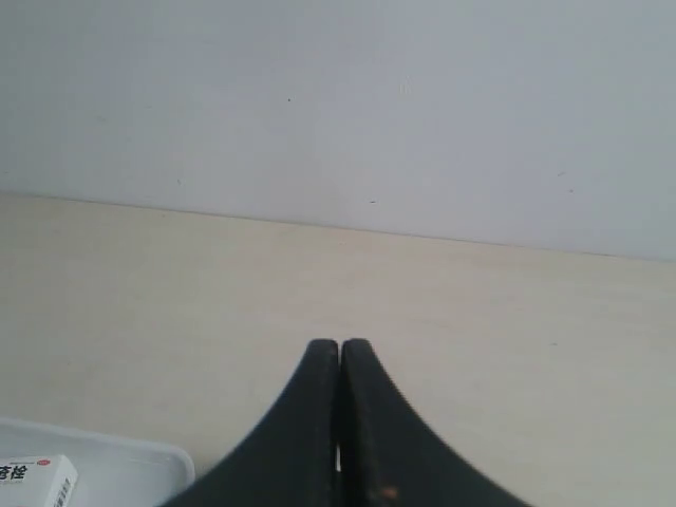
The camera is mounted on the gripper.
Which has more distance from the camera: the surface at [585, 285] or the surface at [70, 491]? Reply in plain English. The surface at [585, 285] is more distant.
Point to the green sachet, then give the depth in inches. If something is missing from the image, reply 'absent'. absent
What's the depth to the tray? Use inches. Reply in plain English. If something is missing from the image, reply 'absent'. Around 16.7 inches.
Let me know the depth of the surface at [25, 407]. Use inches. Reply in plain English. 18.5 inches.
